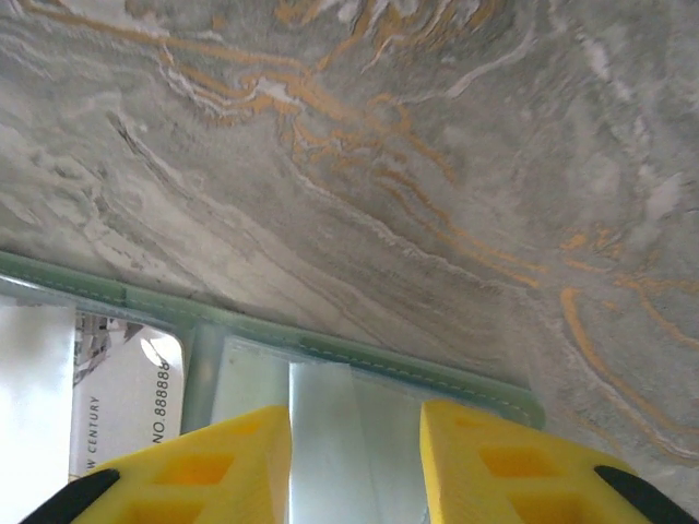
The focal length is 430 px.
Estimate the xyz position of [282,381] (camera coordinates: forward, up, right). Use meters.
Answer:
(0.104, -0.029, -0.017)

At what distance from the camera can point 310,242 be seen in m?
0.098

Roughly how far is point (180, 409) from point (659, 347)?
4.42 inches

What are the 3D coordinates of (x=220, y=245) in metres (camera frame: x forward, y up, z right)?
(0.100, 0.004, -0.031)

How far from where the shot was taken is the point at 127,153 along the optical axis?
3.88 inches

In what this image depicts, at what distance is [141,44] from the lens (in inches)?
3.68

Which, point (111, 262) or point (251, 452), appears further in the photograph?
point (111, 262)

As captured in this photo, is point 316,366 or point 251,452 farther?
point 316,366

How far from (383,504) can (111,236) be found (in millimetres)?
94

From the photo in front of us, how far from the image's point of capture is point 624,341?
0.095 meters

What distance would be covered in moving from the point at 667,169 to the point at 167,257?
11.2 cm

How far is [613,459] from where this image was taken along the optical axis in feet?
0.218

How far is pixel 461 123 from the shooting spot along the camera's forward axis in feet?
0.295

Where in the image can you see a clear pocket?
(257,370)

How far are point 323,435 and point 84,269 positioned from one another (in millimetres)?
72

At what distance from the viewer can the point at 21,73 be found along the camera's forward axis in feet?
0.319

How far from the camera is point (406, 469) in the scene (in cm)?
10.4
